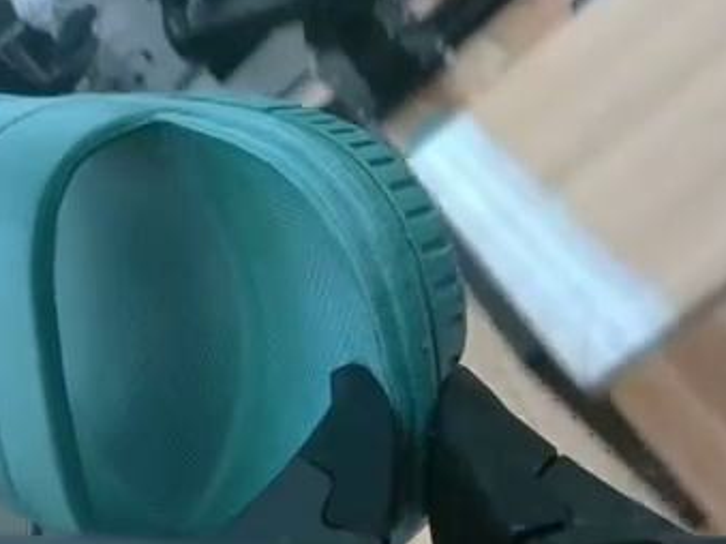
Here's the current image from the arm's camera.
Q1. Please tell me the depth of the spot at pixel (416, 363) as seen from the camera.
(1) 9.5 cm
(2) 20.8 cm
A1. 1

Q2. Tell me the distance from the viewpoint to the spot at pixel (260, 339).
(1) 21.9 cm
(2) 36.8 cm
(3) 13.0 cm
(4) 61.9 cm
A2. 3

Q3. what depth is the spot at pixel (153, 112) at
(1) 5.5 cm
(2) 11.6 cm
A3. 2

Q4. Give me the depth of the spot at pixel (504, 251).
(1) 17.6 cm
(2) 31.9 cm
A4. 2

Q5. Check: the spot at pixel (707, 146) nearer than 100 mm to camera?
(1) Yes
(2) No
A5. 2

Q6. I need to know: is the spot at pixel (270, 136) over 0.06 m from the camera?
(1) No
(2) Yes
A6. 2

